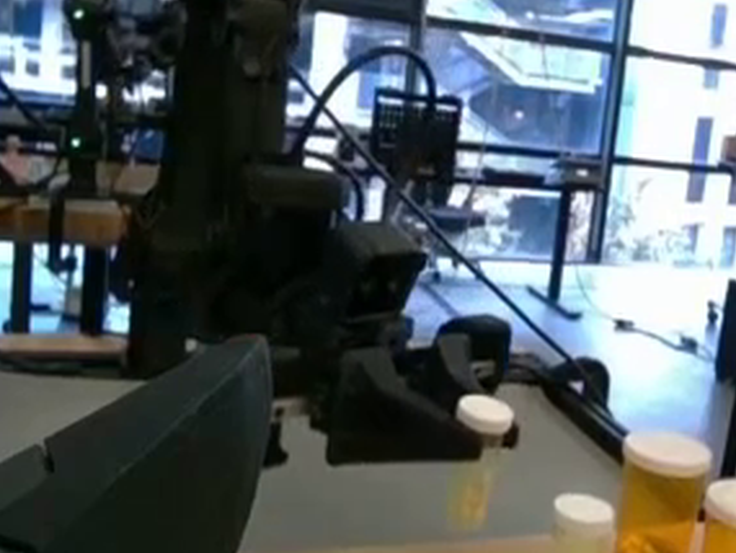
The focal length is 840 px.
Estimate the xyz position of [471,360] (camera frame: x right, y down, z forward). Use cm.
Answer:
(5.8, 4.6, 46.2)

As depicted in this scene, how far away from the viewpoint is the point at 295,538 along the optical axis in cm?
49.7

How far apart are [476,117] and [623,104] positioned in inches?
27.99

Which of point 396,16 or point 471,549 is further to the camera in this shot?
point 396,16

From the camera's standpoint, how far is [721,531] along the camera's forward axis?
0.367 meters

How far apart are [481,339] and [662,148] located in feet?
12.102

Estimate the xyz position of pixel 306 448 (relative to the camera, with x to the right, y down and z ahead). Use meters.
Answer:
(-0.041, 0.121, 0.613)

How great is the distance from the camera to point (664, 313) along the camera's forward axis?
370.9 cm

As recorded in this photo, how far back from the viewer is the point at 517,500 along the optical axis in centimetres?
56.1

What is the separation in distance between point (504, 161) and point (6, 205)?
2.764m

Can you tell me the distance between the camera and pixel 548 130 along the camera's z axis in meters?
3.810

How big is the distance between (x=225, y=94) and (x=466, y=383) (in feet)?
0.758

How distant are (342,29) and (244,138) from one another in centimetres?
326.1

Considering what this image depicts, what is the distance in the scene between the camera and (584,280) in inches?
153.32

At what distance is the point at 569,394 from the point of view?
72.5 centimetres

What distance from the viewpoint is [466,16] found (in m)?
3.685

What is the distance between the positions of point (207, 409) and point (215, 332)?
0.430 metres

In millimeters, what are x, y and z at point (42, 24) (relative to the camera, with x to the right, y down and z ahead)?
(-1240, -976, 3390)

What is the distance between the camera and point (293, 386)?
0.432 metres

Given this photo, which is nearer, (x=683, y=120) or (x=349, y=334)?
(x=349, y=334)

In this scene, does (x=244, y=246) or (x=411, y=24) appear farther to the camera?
(x=411, y=24)
